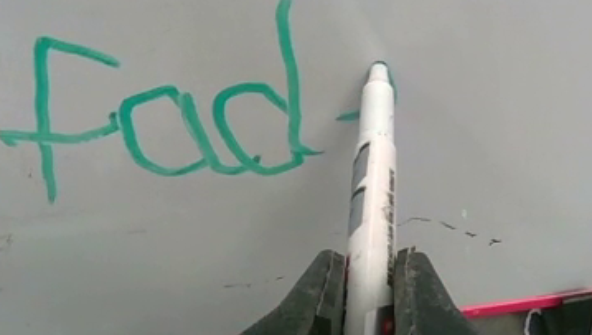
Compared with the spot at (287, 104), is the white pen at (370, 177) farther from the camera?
Nope.
